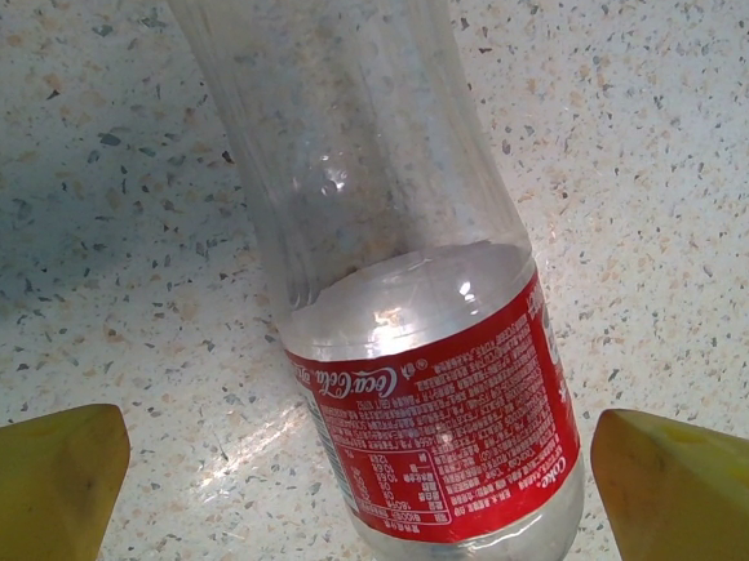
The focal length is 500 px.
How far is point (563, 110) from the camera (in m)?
0.161
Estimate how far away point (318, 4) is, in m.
0.135
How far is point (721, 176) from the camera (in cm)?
18.3
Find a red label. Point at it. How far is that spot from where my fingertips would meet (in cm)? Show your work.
Where the fingertips would meet: pixel (357, 435), depth: about 9.3 cm
Red label: pixel (450, 435), depth: about 9.7 cm
Ahead = object depth - fingertip depth = 9.7 - 9.3 = 0.4 cm
Right of the fingertips: about 1.8 cm
Down from the fingertips: about 0.2 cm
Straight-line distance = sqrt(ahead^2 + right^2 + down^2) = sqrt(0.4^2 + 1.8^2 + 0.2^2) = 1.9 cm
